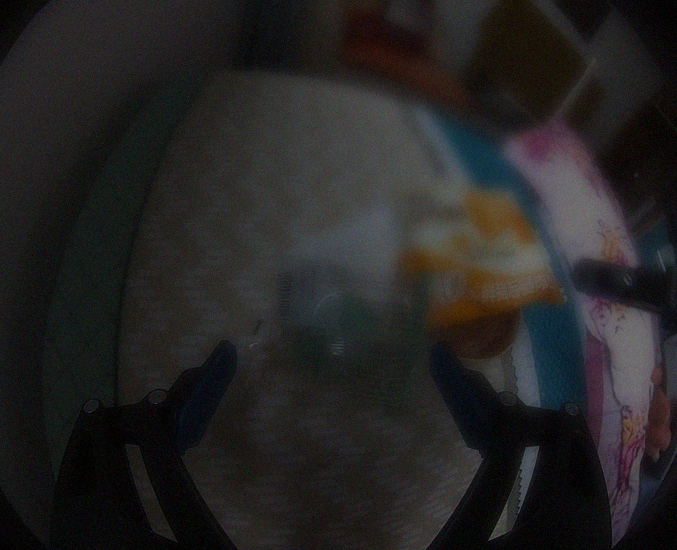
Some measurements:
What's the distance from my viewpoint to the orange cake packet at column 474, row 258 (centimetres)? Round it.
14
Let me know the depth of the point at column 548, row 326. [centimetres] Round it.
23
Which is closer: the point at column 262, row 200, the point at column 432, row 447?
point at column 432, row 447
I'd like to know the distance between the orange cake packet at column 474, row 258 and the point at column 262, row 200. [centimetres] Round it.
15
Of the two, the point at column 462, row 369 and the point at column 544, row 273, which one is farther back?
point at column 544, row 273
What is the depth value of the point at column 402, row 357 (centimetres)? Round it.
13
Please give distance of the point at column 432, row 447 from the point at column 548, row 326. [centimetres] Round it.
22
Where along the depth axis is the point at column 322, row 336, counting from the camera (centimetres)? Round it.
13
